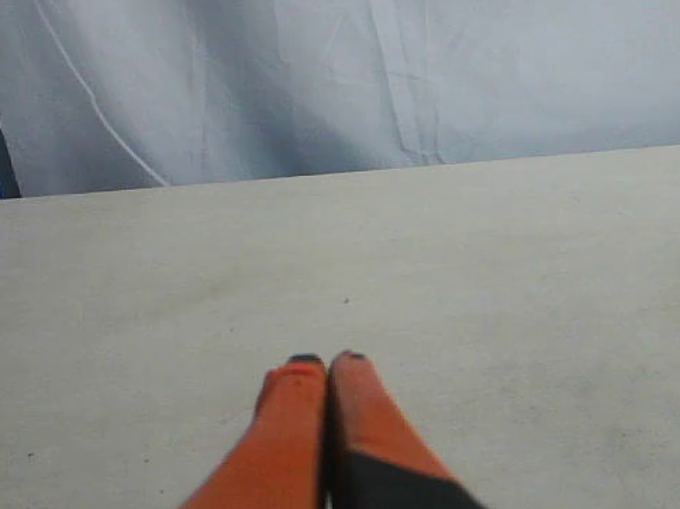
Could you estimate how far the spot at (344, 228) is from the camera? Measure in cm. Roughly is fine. It's roughly 61 centimeters from the lens.
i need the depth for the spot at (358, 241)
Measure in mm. The camera is 590 millimeters from the spot at (358, 241).
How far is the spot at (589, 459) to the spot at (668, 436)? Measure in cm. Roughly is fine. Straight line: 5 centimeters.
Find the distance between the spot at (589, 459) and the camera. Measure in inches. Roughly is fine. Maybe 15 inches.
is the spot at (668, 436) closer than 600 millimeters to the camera yes
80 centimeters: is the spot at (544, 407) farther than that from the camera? no
